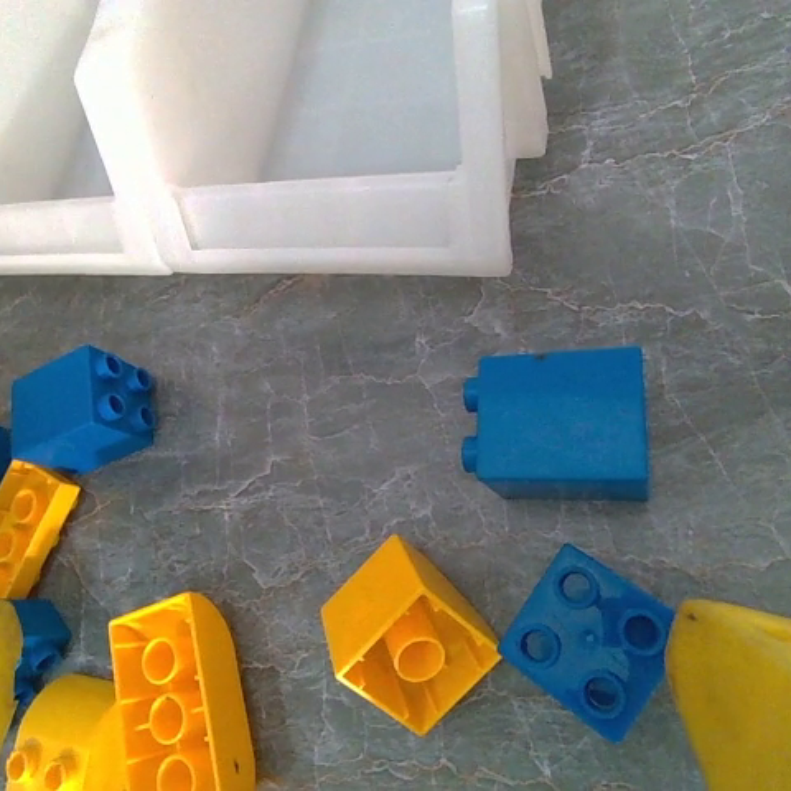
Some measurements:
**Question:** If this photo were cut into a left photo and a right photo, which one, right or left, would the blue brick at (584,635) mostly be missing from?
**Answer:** Left

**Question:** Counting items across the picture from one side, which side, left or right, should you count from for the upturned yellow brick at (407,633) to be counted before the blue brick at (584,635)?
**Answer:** Left

